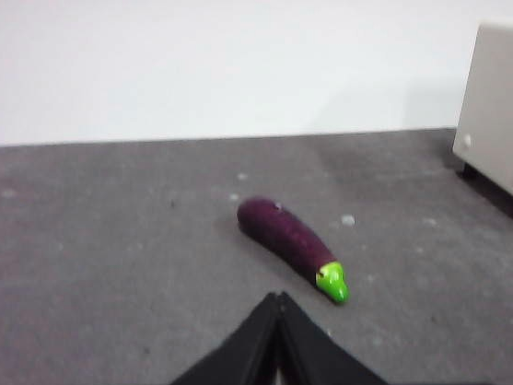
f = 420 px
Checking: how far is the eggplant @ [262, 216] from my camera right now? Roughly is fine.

about 16 inches

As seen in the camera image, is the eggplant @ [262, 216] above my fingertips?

yes

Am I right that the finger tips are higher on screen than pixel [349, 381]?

yes

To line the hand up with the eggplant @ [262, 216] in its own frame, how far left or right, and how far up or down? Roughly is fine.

left 1 inch, then down 3 inches

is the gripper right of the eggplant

yes

